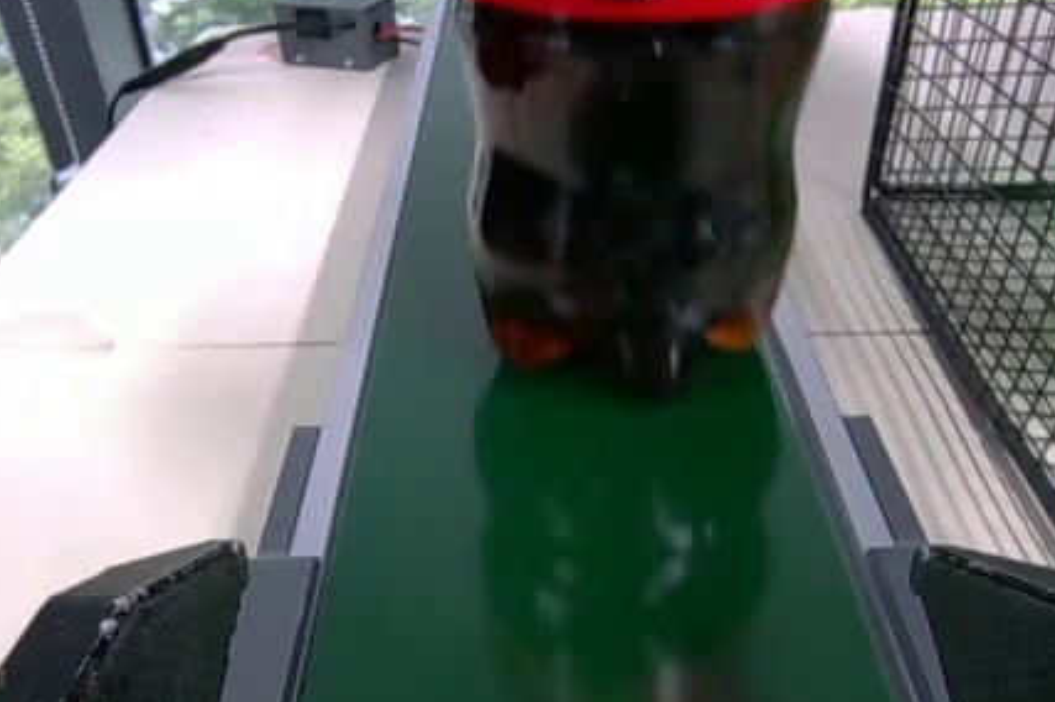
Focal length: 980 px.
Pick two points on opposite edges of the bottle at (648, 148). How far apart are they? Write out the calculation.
Physical size ≈ 5.7 cm
Endpoints: (478, 148), (791, 148)
Size in pixels = 791 − 478 = 313 px
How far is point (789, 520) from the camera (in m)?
0.154
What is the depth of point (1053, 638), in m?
0.077
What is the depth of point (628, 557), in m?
0.147
